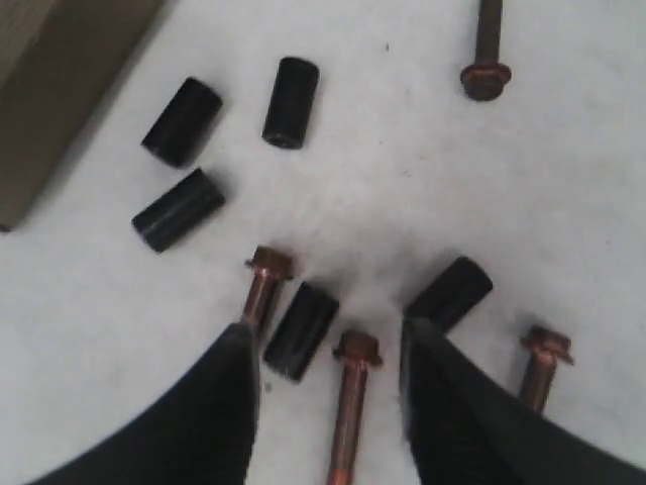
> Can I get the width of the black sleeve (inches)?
I'd estimate 0.7 in.
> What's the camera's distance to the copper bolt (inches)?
7.5 in from the camera.
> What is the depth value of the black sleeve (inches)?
It's about 7.4 in away.
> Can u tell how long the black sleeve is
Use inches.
That's around 1.4 in.
